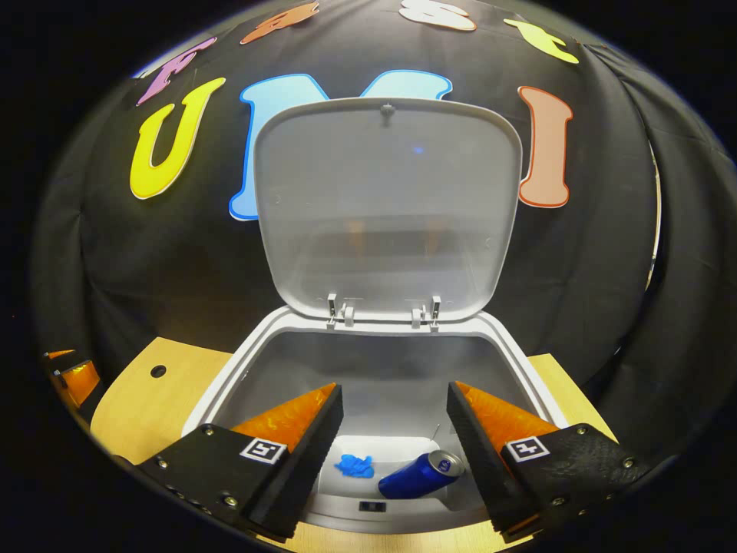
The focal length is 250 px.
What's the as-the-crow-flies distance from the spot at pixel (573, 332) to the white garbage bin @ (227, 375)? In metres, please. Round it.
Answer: 0.71 m
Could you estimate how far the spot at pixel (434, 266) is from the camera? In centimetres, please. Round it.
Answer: 19 cm
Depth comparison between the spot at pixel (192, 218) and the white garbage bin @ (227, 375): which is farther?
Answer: the spot at pixel (192, 218)
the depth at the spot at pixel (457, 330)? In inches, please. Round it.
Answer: 8 in
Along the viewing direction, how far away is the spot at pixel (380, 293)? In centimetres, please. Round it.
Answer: 21 cm
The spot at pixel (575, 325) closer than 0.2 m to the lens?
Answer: no
